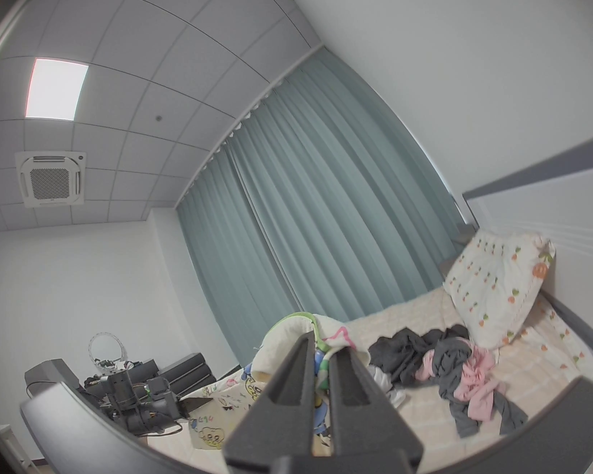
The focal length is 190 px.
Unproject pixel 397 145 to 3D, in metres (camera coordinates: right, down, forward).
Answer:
(0.819, -0.756, 1.299)

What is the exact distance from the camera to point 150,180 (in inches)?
88.64

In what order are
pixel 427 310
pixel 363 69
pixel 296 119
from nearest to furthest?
pixel 427 310 → pixel 363 69 → pixel 296 119

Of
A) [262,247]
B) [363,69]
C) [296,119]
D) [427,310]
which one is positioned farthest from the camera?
[262,247]

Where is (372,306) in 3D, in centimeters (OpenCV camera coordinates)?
(66.5, 61.8, 151.6)

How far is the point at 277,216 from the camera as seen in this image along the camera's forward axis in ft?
6.41

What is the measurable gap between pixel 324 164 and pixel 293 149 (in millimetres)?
395

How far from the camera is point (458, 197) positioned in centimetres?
98.7

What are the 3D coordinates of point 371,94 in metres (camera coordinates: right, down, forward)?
(0.644, -1.275, 1.325)

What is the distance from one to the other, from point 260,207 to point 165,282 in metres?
2.07

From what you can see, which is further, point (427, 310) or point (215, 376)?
point (215, 376)

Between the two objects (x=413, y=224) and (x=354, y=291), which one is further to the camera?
(x=354, y=291)

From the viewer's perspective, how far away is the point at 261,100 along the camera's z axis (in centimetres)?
195.8

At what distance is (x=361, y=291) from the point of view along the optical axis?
1.56 m

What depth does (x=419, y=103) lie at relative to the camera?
0.72 m

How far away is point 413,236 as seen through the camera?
1.33 metres

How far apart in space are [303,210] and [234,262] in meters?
1.20

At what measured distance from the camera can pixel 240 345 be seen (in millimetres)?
2495

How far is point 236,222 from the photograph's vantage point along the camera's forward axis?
227.3cm

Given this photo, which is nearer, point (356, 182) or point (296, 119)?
point (356, 182)

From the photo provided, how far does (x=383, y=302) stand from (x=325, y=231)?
0.82 m

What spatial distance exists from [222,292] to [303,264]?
142.9 centimetres

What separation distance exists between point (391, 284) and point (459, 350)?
45.06 inches
